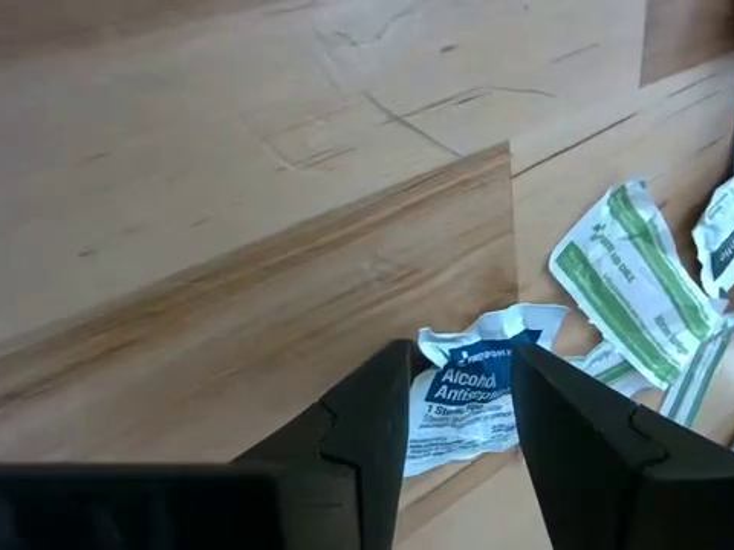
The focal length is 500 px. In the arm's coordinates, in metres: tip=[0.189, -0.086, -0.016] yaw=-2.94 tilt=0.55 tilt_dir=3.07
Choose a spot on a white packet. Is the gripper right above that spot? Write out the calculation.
White packet: pixel (462, 413)
Spot straight below the gripper: (458, 364)
Error right in the picture: about 0.003 m
Error up in the picture: about -0.016 m
Picture right, in the arm's axes = (cos(yaw), sin(yaw)) = (cos(-2.94), sin(-2.94)) = (-0.980, -0.200)
Picture up, in the arm's axes = (-sin(yaw), cos(yaw)) = (0.200, -0.980)
Move = error right * picture right + error up * picture up = 0.003 * (-0.980, -0.200) + (-0.016) * (0.200, -0.980) = (-0.006, 0.015) m
New position = tip + move = (0.189, -0.086) + (-0.006, 0.015) = (0.183, -0.071) m
Distance to move = sqrt((-0.006)^2 + 0.015^2) = 0.016 m
Lined up (within 0.02 m)? 0.016 < 0.02, so yes
